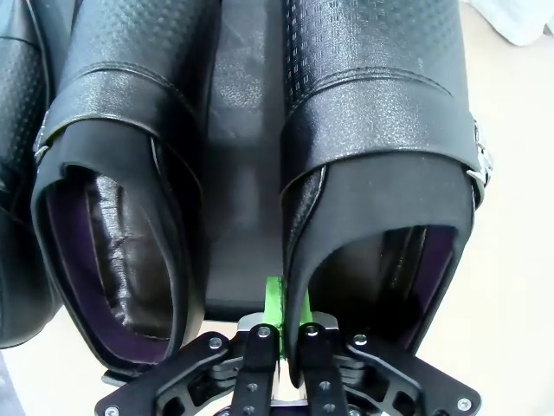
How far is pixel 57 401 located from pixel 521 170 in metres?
0.636

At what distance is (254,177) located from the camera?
7.26 inches

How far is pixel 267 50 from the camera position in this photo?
16.1cm

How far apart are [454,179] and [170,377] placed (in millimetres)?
104

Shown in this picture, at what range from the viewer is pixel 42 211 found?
10.9cm

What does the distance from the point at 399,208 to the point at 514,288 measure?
318mm

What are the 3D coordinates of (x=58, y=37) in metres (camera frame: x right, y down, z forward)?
(-0.150, -0.119, 0.153)

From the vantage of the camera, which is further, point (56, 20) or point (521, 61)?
point (521, 61)

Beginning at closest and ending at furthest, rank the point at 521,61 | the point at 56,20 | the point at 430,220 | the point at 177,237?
1. the point at 430,220
2. the point at 177,237
3. the point at 56,20
4. the point at 521,61

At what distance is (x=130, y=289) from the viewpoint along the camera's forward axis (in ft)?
0.552

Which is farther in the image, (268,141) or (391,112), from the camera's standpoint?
(268,141)

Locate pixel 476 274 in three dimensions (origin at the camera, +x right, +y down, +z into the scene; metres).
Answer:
(0.207, 0.065, 0.272)

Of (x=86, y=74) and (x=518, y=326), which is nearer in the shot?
(x=86, y=74)

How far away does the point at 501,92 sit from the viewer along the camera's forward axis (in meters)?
0.260

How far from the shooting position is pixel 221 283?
20.6cm

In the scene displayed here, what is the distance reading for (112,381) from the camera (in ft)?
0.383

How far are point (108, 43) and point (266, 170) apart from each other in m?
0.112

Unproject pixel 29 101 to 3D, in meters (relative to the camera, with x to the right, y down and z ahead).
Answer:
(-0.155, -0.069, 0.144)

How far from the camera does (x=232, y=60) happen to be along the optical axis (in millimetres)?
163

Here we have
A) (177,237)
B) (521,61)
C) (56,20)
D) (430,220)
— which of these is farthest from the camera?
(521,61)

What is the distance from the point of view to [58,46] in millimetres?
154

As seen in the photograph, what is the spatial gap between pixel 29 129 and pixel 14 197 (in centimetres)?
4.4
